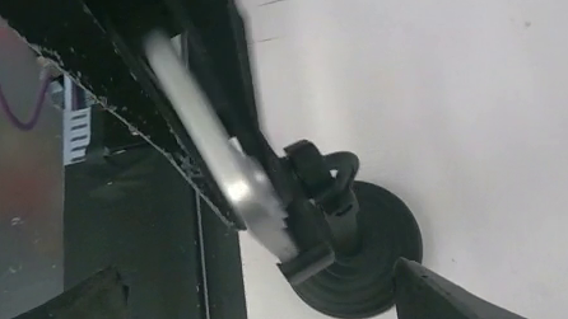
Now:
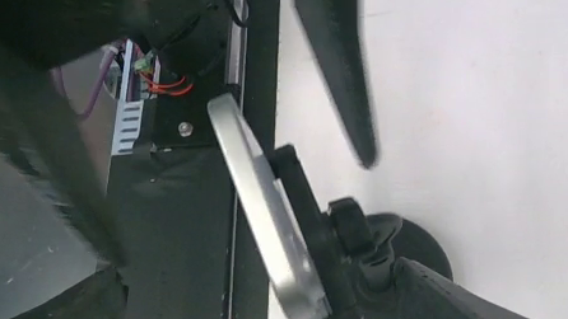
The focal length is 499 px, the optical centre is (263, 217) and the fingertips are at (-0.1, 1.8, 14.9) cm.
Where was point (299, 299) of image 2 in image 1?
[260, 212]
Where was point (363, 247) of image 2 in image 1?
[323, 183]
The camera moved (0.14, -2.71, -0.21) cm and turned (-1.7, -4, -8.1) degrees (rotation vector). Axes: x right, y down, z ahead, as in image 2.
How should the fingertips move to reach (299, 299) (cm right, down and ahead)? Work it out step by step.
In image 1: (260, 212)
Lens distortion: small
With the camera's turn undone = (260, 212) rotated by (1.7, 4, 8.1) degrees = (297, 199)
Shift in y = 199 - 299 = -100 px
Pixels from centre = 199 - 217 = -18 px
Depth = (focal length * move down - pixels from centre * move ahead) / shift = (499 * (-2.71) - (-18) * (-0.21)) / (-100) = (-1352.29 - 3.78) / (-100) = -1356.07 / (-100) = 13.6 cm
Right of the camera = (x - centre x) * depth / focal length = (299 - 263) * 13.6 / 499 = 1.0 cm
Down from the camera = (y - centre y) * depth / focal length = (299 - 217) * 13.6 / 499 = 2.2 cm
From the fingertips = (right, down, depth) - fingertips = (1.0, 2.2, 13.6) - (-0.1, 1.8, 14.9) = (1.1, 0.4, -1.3) cm
Between the fingers? yes
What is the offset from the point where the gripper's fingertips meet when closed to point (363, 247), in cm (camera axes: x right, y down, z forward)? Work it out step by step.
In image 1: (323, 183)
Lens distortion: small
With the camera's turn undone = (323, 183) rotated by (1.7, 4, 8.1) degrees = (364, 179)
Shift in y = 179 - 247 = -68 px
Pixels from centre = 179 - 217 = -38 px
Depth = (focal length * move down - pixels from centre * move ahead) / shift = (499 * (-2.71) - (-38) * (-0.21)) / (-68) = (-1352.29 - 7.98) / (-68) = -1360.27 / (-68) = 20.0 cm
Right of the camera = (x - centre x) * depth / focal length = (363 - 263) * 20.0 / 499 = 4.0 cm
Down from the camera = (y - centre y) * depth / focal length = (247 - 217) * 20.0 / 499 = 1.2 cm
From the fingertips = (right, down, depth) - fingertips = (4.0, 1.2, 20.0) - (-0.1, 1.8, 14.9) = (4.1, -0.6, 5.1) cm
Between the fingers? no
